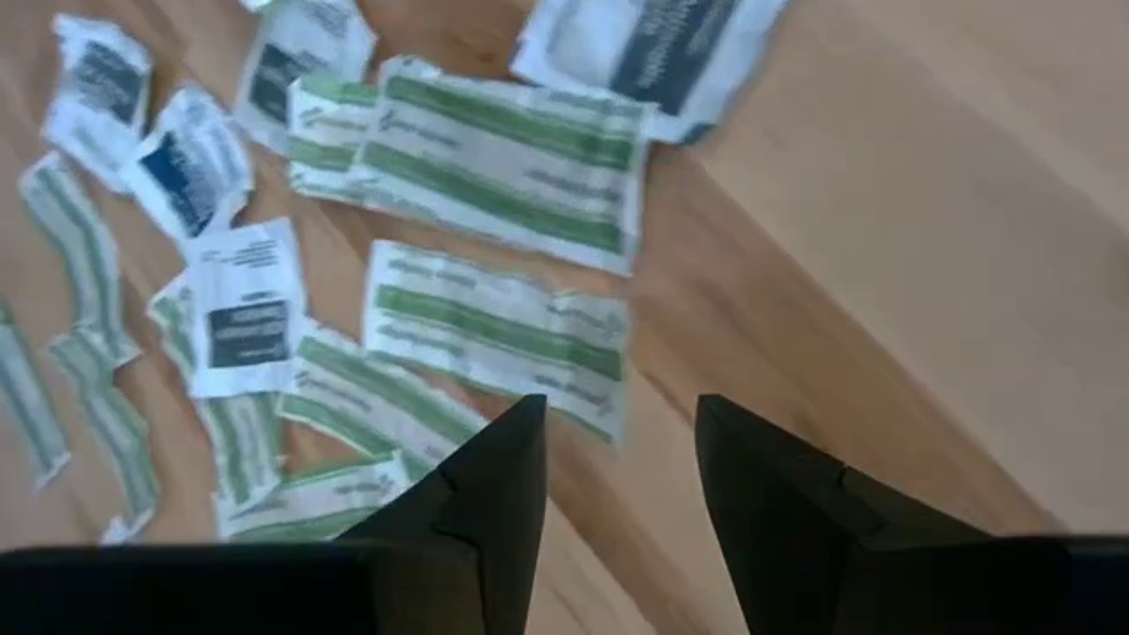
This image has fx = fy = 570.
To grasp the green-white strip sachet near x=464, y=320, what opening width is needed?
=> ~3.3 centimeters
